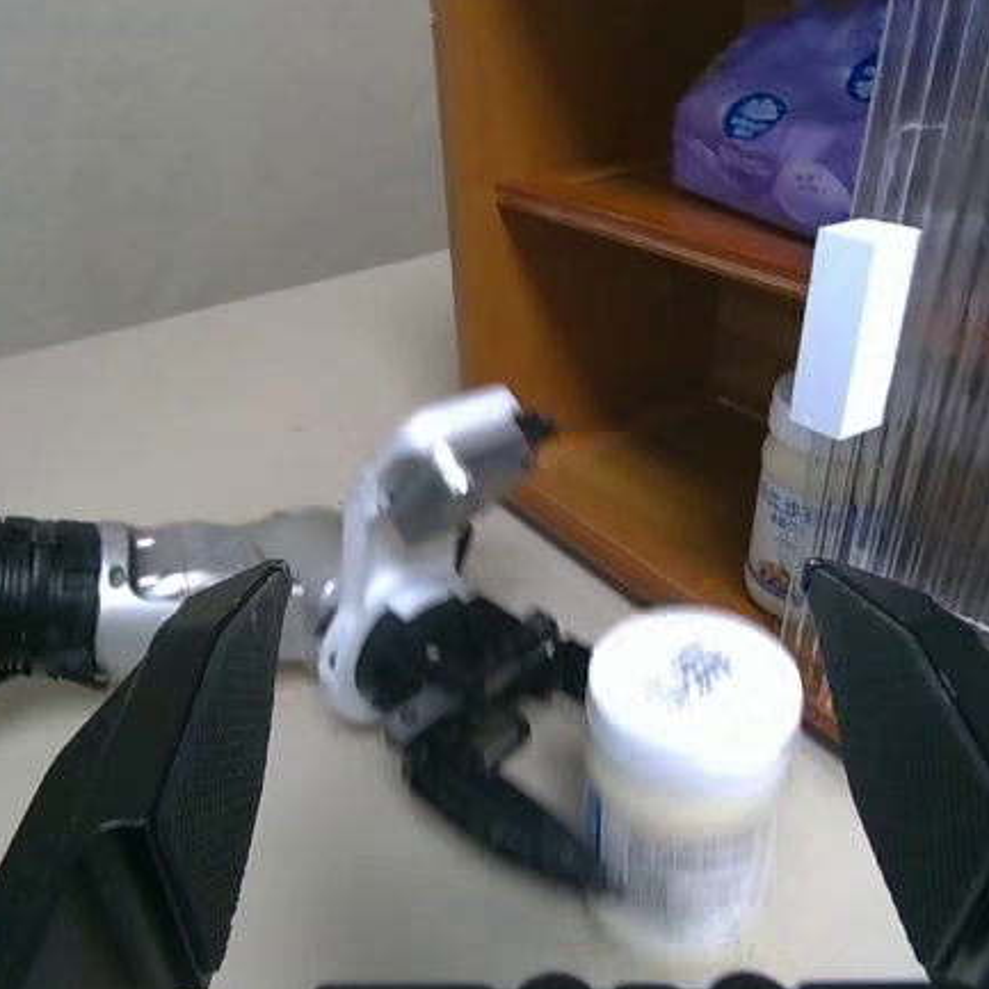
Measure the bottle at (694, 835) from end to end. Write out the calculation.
Real span: about 9.7 cm
Opposite edges: (694, 608), (694, 962)
Apparent span = 962 - 608 = 354 px
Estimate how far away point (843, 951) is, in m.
0.24
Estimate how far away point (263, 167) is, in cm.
92.7
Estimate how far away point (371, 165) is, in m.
0.97
